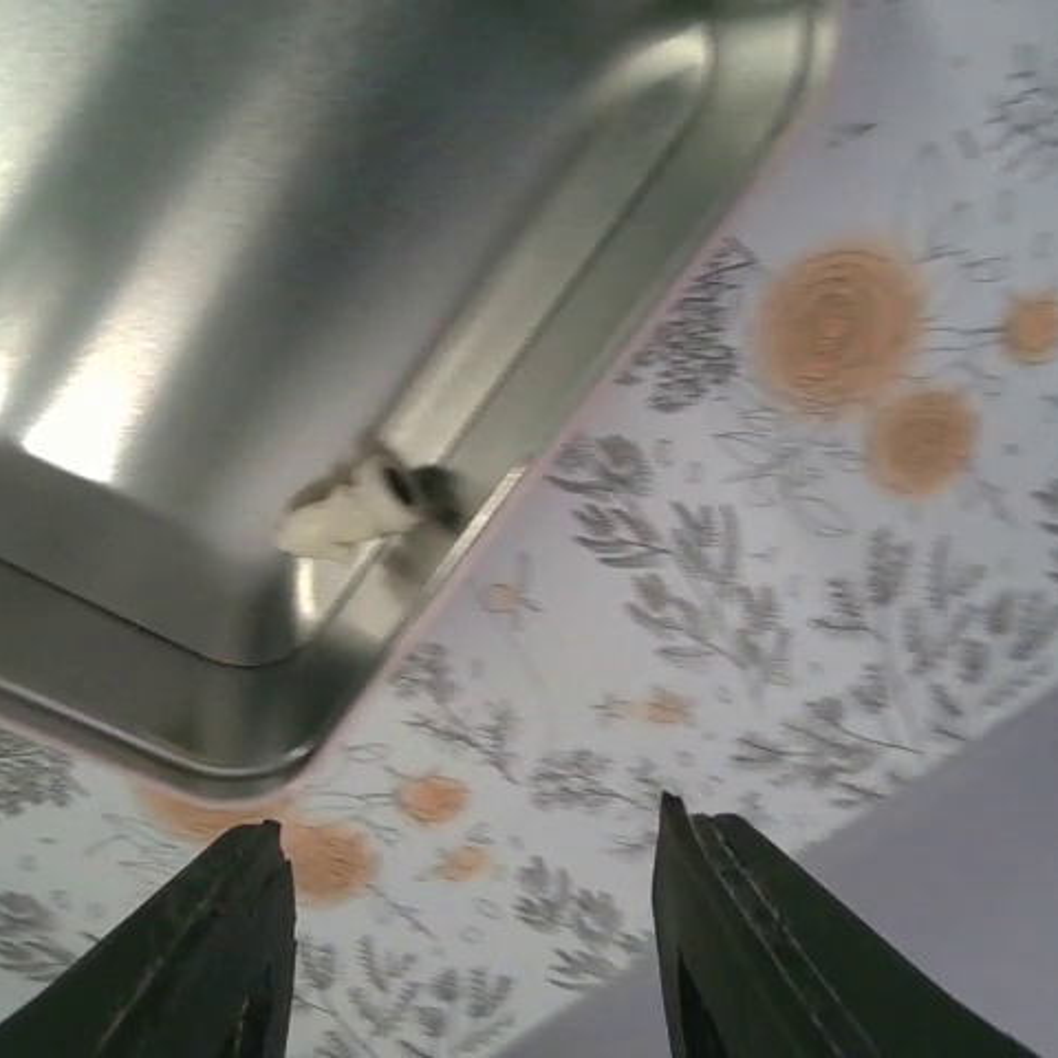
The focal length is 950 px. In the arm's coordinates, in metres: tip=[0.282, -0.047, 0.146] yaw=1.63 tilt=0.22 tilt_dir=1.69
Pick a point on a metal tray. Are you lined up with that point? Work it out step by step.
Metal tray: at (199, 662)
Going straight down, the gripper lands at: (370, 450)
Offset right in the picture ≈ -0.045 m
Offset up in the picture ≈ -0.050 m
Picture right, in the arm's axes = (cos(yaw), sin(yaw)) = (cos(1.63), sin(1.63)) = (-0.059, 0.998)
Picture up, in the arm's axes = (-sin(yaw), cos(yaw)) = (-0.998, -0.059)
Move = offset right * picture right + offset up * picture up = -0.045 * (-0.059, 0.998) + (-0.050) * (-0.998, -0.059) = (0.053, -0.042) m
Target = tip + move = (0.282, -0.047) + (0.053, -0.042) = (0.335, -0.089) m
Distance to move = sqrt(0.053^2 + (-0.042)^2) = 0.068 m
Lined up (within 0.02 m)? 0.068 >= 0.02, so no
